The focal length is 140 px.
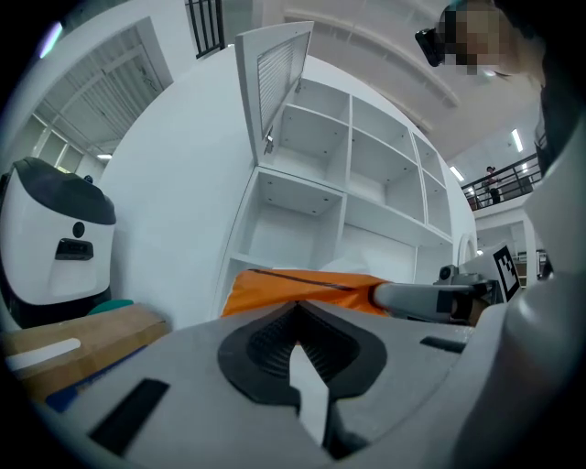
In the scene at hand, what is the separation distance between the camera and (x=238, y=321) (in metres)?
0.071

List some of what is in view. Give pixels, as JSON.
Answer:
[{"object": "orange wrapper", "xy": [293, 289]}]

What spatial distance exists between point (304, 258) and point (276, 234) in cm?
15.8

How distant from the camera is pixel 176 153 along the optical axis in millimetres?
559

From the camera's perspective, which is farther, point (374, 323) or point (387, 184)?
point (387, 184)

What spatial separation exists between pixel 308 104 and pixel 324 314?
97.0cm

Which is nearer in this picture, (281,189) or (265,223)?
(281,189)

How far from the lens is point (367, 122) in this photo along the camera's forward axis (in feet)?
2.052

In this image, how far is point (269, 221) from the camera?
584 millimetres

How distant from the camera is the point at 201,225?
53.7 cm

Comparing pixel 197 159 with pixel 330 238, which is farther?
pixel 197 159

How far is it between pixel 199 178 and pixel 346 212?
685mm

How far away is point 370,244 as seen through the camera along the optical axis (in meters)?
0.646

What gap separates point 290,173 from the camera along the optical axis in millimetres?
371

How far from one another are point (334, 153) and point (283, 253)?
0.519m

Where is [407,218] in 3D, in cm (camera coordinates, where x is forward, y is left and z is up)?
(42.1, -42.0, 5.4)

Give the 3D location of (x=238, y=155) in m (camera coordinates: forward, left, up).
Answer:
(0.604, 0.272, 0.387)

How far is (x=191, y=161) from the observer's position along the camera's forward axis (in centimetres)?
56.6
